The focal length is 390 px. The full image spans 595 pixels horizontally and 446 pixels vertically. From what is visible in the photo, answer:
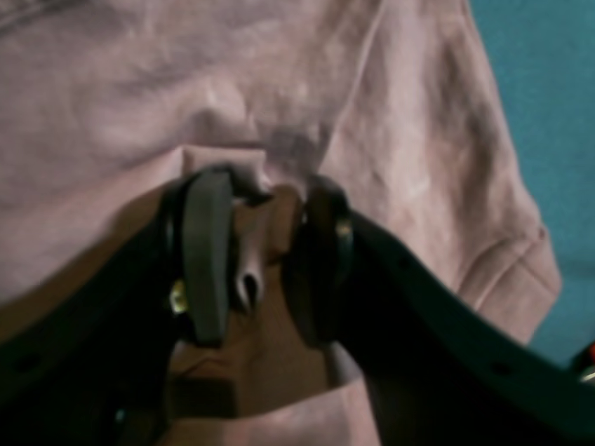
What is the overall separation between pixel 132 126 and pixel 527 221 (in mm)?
116

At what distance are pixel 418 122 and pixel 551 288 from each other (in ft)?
0.218

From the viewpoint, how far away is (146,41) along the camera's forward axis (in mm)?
99

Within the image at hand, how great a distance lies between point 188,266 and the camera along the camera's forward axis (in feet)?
0.266

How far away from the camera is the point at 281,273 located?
98 millimetres

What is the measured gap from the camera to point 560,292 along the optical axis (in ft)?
0.456

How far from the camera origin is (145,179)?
0.341 ft

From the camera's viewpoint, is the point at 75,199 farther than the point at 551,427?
Yes

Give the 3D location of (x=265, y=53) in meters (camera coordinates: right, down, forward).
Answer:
(-0.009, -0.046, 0.104)

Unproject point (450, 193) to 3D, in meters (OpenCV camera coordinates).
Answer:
(0.046, -0.009, 0.121)

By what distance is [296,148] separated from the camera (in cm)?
11.1

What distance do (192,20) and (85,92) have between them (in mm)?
34

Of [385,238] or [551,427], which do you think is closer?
[551,427]

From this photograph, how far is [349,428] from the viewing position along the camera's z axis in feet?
0.427

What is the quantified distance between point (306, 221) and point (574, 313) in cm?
11.0

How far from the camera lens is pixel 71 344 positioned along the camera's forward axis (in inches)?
2.20

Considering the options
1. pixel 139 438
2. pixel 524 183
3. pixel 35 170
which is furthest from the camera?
pixel 524 183

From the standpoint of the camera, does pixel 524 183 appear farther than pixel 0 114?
Yes

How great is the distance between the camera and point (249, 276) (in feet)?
0.297

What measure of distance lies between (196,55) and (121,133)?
0.029 m

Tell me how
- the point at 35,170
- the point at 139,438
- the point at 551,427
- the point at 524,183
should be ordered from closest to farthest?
the point at 551,427 → the point at 139,438 → the point at 35,170 → the point at 524,183

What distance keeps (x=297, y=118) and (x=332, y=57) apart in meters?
0.019

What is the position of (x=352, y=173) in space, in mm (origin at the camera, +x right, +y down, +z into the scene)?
(16, -15, 115)
